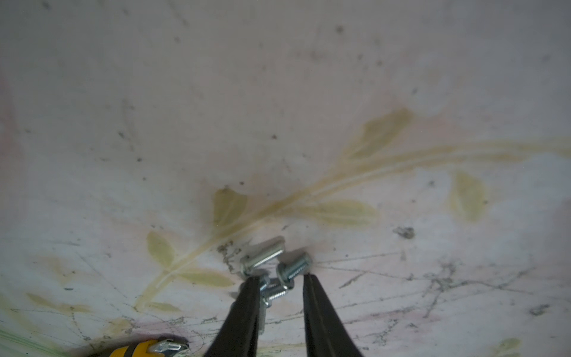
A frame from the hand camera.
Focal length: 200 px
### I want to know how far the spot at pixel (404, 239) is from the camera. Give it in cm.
About 8.4 centimetres.

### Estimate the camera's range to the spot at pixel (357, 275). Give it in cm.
About 10.0 centimetres.

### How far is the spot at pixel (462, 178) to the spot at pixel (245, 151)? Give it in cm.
About 7.1 centimetres.

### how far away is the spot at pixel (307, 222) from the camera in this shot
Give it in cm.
About 8.0 centimetres.

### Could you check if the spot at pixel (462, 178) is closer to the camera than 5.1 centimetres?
No.

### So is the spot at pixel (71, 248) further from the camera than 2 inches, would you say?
Yes.

